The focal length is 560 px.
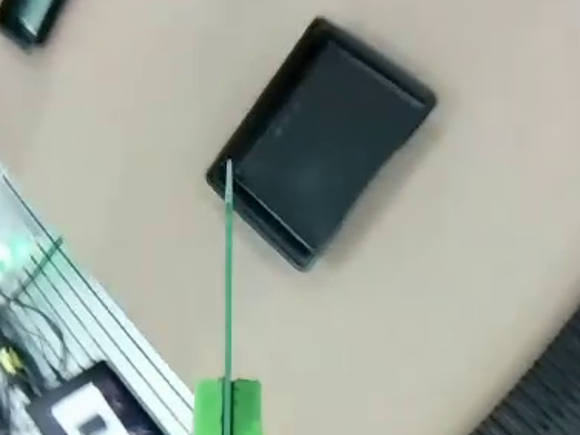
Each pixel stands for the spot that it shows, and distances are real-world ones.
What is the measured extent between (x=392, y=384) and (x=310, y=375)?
79 millimetres

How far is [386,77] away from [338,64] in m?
0.049

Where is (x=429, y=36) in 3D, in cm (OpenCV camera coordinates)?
(12.7, -16.1, 46.5)

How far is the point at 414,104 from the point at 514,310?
0.629ft

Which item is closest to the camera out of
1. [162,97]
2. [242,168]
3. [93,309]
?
[242,168]

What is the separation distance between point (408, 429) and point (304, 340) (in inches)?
4.96

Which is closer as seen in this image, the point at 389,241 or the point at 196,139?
the point at 389,241

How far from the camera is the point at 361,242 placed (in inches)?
19.00

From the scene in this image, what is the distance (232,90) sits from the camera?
0.554 m

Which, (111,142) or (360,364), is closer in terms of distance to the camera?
(360,364)

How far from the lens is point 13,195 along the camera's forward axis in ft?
3.056

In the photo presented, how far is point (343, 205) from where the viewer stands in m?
0.489

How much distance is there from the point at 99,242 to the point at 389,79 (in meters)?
0.381

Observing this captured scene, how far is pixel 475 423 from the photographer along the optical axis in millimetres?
423

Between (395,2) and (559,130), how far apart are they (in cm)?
18.7

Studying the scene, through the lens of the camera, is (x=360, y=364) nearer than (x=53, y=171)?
Yes

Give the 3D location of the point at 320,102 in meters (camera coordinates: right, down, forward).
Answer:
(0.029, -0.107, 0.505)

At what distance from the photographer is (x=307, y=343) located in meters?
0.499

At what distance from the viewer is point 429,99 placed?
1.423 ft

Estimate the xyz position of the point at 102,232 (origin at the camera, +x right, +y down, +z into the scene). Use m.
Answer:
(-0.221, 0.016, 0.626)

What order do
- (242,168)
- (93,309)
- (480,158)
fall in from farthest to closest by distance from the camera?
1. (93,309)
2. (242,168)
3. (480,158)

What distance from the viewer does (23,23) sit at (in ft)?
2.382

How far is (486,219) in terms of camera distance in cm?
43.5
